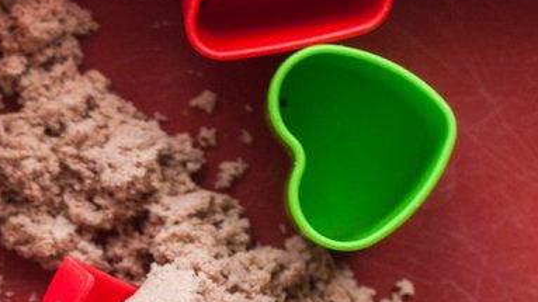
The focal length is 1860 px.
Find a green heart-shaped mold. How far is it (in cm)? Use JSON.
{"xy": [357, 142], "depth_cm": 51.1}
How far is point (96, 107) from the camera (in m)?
0.51
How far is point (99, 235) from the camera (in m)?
0.51
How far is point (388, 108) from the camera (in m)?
0.51
